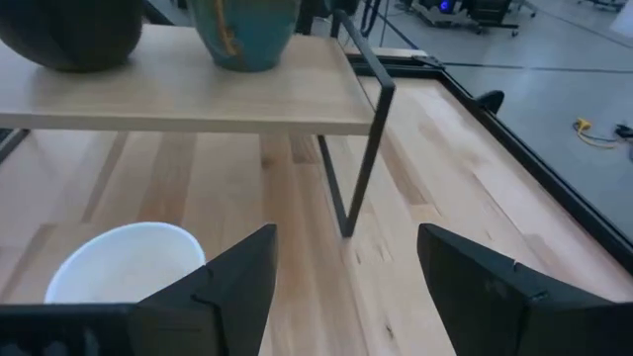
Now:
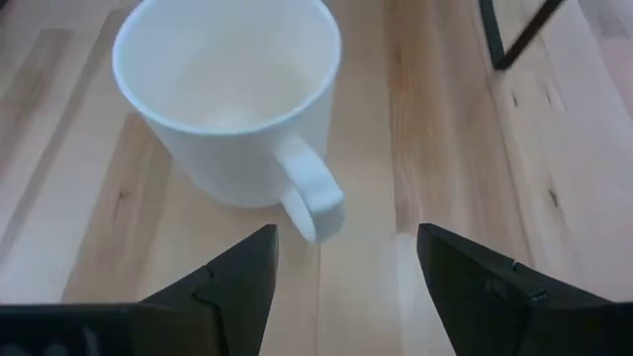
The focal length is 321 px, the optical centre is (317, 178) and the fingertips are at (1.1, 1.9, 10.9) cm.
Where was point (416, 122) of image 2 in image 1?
[289, 286]
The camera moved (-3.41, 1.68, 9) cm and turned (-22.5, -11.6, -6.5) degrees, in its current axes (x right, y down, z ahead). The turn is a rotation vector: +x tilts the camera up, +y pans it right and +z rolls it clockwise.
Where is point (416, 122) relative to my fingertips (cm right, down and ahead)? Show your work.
In image 1: (289, 286)
Lens distortion: small
Corrected for the turn = (289, 286) rotated by (22.5, 11.6, 6.5) degrees = (350, 156)
Parallax in x = 350 - 416 = -66 px
Pixels from centre = 350 - 317 = 33 px
Depth = (focal length * move right - pixels from centre * move ahead) / parallax = (321 * (-3.41) - 33 * 9) / (-66) = (-1094.61 - 297) / (-66) = -1391.61 / (-66) = 21.1 cm
Right of the camera = (x - centre x) * depth / focal length = (416 - 317) * 21.1 / 321 = 6.5 cm
Down from the camera = (y - centre y) * depth / focal length = (122 - 178) * 21.1 / 321 = -3.7 cm
From the fingertips = (right, down, depth) - fingertips = (6.5, -3.7, 21.1) - (1.1, 1.9, 10.9) = (5.4, -5.6, 10.2) cm
Between the fingers? no
